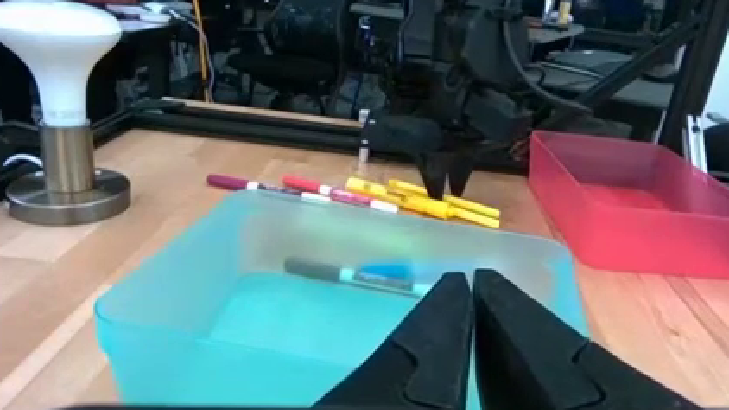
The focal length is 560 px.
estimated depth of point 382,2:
131.3 cm
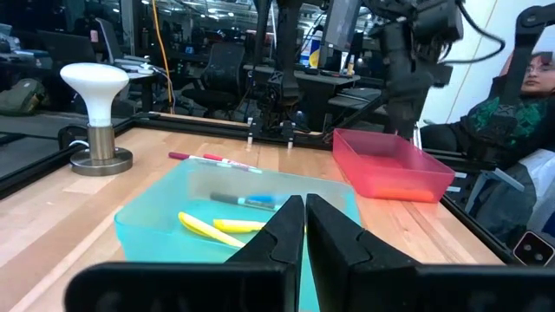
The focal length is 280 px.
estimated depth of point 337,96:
128.7 cm
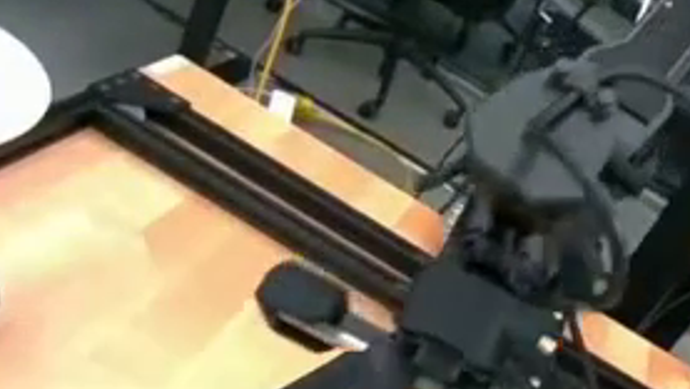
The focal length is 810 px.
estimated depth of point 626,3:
112.8 cm
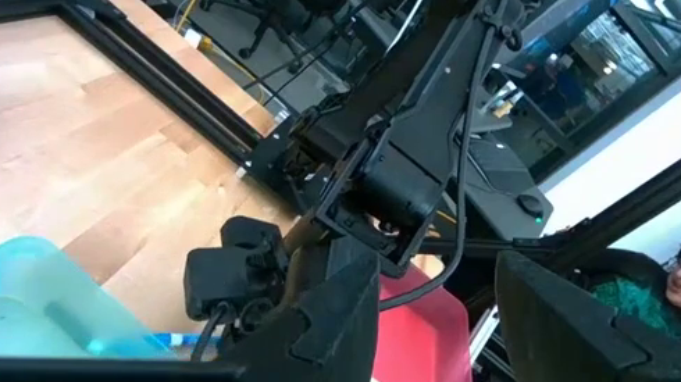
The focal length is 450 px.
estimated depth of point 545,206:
131.4 cm
